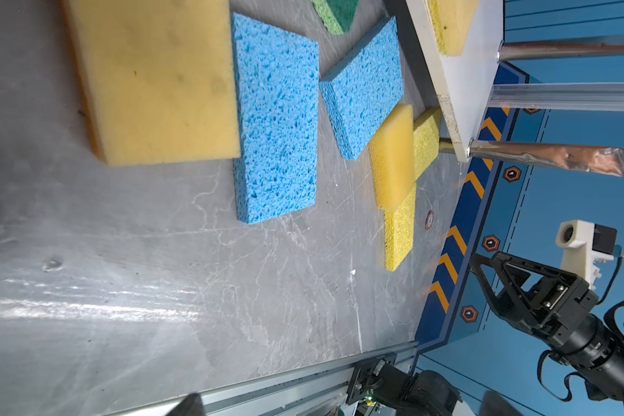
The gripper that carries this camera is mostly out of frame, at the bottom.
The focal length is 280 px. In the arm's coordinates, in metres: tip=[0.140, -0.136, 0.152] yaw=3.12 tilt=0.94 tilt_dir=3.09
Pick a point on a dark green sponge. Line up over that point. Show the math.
Dark green sponge: at (334, 19)
Going straight down, the gripper lands at: (141, 267)
Gap right in the image ≈ 0.174 m
Gap up in the image ≈ 0.133 m
Image right, in the arm's axes = (cos(yaw), sin(yaw)) = (cos(3.12), sin(3.12)) = (-1.000, 0.022)
Image up, in the arm's axes = (-sin(yaw), cos(yaw)) = (-0.022, -1.000)
Move = gap right * image right + gap up * image up = 0.174 * (-1.000, 0.022) + 0.133 * (-0.022, -1.000) = (-0.177, -0.129) m
New position = tip + move = (0.140, -0.136) + (-0.177, -0.129) = (-0.037, -0.265) m
Distance to move = sqrt((-0.177)^2 + (-0.129)^2) = 0.219 m
Lined up to begin with (within 0.02 m)? 0.219 >= 0.02, so no
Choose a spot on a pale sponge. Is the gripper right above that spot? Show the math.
Pale sponge: at (152, 48)
Going straight down, the gripper lands at: (141, 267)
Gap right in the image ≈ 0.028 m
Gap up in the image ≈ 0.104 m
Image right, in the arm's axes = (cos(yaw), sin(yaw)) = (cos(3.12), sin(3.12)) = (-1.000, 0.022)
Image up, in the arm's axes = (-sin(yaw), cos(yaw)) = (-0.022, -1.000)
Move = gap right * image right + gap up * image up = 0.028 * (-1.000, 0.022) + 0.104 * (-0.022, -1.000) = (-0.030, -0.103) m
New position = tip + move = (0.140, -0.136) + (-0.030, -0.103) = (0.110, -0.239) m
Distance to move = sqrt((-0.030)^2 + (-0.103)^2) = 0.107 m
Lined up (within 0.02 m)? 0.107 >= 0.02, so no
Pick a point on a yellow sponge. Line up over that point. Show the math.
Yellow sponge: at (427, 123)
Going straight down, the gripper lands at: (141, 267)
Gap right in the image ≈ 0.401 m
Gap up in the image ≈ 0.043 m
Image right, in the arm's axes = (cos(yaw), sin(yaw)) = (cos(3.12), sin(3.12)) = (-1.000, 0.022)
Image up, in the arm's axes = (-sin(yaw), cos(yaw)) = (-0.022, -1.000)
Move = gap right * image right + gap up * image up = 0.401 * (-1.000, 0.022) + 0.043 * (-0.022, -1.000) = (-0.402, -0.034) m
New position = tip + move = (0.140, -0.136) + (-0.402, -0.034) = (-0.262, -0.170) m
Distance to move = sqrt((-0.402)^2 + (-0.034)^2) = 0.403 m
Lined up to begin with (within 0.02 m)? 0.403 >= 0.02, so no
